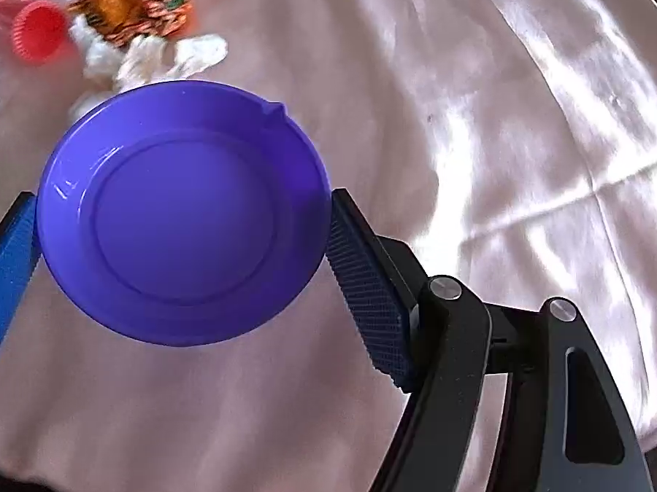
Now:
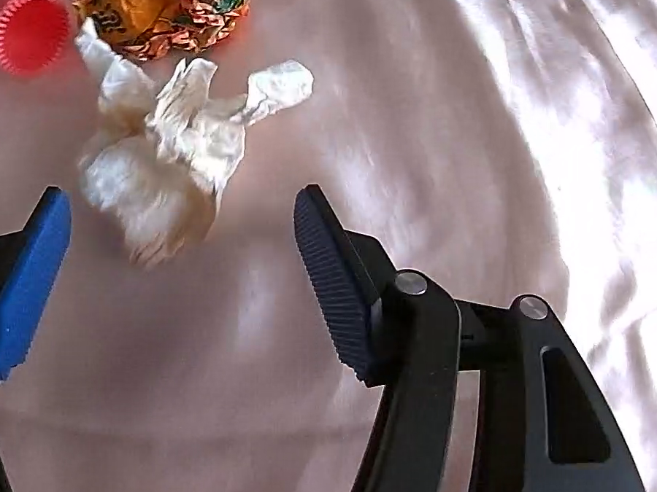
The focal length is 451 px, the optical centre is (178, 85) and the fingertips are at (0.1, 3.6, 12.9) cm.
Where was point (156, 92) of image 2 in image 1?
[123, 60]
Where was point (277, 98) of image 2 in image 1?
[199, 56]
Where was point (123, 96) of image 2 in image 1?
[102, 66]
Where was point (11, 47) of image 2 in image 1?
[26, 39]
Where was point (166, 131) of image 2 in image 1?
[128, 83]
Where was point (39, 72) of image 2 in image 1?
[47, 57]
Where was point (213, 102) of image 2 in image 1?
[160, 65]
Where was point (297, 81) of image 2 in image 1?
[213, 45]
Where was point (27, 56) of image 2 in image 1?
[38, 46]
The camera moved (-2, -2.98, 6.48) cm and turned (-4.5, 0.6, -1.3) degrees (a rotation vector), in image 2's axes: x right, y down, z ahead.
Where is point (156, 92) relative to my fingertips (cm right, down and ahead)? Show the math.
Match in image 1: (123, 60)
Lens distortion: small
With the camera's turn undone = (123, 60) rotated by (4.5, -0.6, 1.3) degrees = (119, 23)
Disparity in y = 23 − 92 = -69 px
Pixels from centre = 23 − 85 = -62 px
Depth = (focal length × move down − pixels from centre × move ahead) ÷ disparity = (451 × (-2.98) − (-62) × 6.48) ÷ (-69) = (-1343.98 − (-401.76)) ÷ (-69) = -942.22 ÷ (-69) = 13.7 cm
Right of the camera = (x − centre x) × depth ÷ focal length = (156 − 178) × 13.7 ÷ 451 = -0.7 cm
Down from the camera = (y − centre y) × depth ÷ focal length = (92 − 85) × 13.7 ÷ 451 = 0.2 cm
Offset = (right, down, depth) − fingertips = (-0.7, 0.2, 13.7) − (0.1, 3.6, 12.9) = (-0.8, -3.4, 0.8) cm
Between the fingers? no
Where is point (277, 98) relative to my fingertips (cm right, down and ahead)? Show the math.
Match in image 1: (199, 56)
Lens distortion: small
With the camera's turn undone = (199, 56) rotated by (4.5, -0.6, 1.3) degrees = (195, 21)
Disparity in x = 195 − 277 = -82 px
Pixels from centre = 195 − 178 = 17 px
Depth = (focal length × move right − pixels from centre × move ahead) ÷ disparity = (451 × (-2) − 17 × 6.48) ÷ (-82) = (-902 − 110.16) ÷ (-82) = -1012.16 ÷ (-82) = 12.3 cm
Right of the camera = (x − centre x) × depth ÷ focal length = (277 − 178) × 12.3 ÷ 451 = 2.7 cm
Down from the camera = (y − centre y) × depth ÷ focal length = (98 − 85) × 12.3 ÷ 451 = 0.4 cm
Offset = (right, down, depth) − fingertips = (2.7, 0.4, 12.3) − (0.1, 3.6, 12.9) = (2.6, -3.2, -0.6) cm
Between the fingers? no
